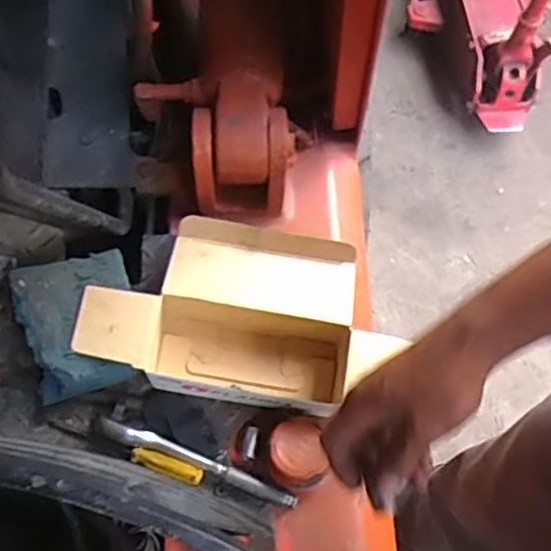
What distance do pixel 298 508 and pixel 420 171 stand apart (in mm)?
1195

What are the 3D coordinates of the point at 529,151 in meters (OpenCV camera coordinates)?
(0.633, -0.307, 1.678)

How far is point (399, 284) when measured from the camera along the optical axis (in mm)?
1471

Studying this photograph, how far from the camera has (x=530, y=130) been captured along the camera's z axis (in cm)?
169.5

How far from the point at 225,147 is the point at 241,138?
1.7 cm

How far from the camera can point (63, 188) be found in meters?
0.686

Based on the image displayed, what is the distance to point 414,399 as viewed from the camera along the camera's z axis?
16.94 inches

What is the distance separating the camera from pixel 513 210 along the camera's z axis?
1574mm

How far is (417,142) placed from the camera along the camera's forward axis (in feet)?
5.475

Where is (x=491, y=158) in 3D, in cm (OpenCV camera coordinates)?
(53.2, -28.7, 165.3)

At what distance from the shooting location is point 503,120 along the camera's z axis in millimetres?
1617

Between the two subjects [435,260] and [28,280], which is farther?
[435,260]

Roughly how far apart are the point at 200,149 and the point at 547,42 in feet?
3.857

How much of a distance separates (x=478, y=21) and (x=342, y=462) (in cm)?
150.6

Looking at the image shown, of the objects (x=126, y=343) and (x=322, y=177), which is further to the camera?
(x=322, y=177)

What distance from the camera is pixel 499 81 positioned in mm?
1560

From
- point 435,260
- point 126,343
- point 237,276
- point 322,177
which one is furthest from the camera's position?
point 435,260

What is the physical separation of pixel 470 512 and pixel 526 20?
1118 mm

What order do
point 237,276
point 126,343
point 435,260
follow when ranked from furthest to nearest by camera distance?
point 435,260, point 237,276, point 126,343

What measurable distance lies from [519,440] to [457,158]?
110.3 cm

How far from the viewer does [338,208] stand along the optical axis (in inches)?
27.75

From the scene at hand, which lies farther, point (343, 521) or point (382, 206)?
point (382, 206)

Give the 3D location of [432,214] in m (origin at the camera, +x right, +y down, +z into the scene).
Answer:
(0.371, -0.143, 1.571)
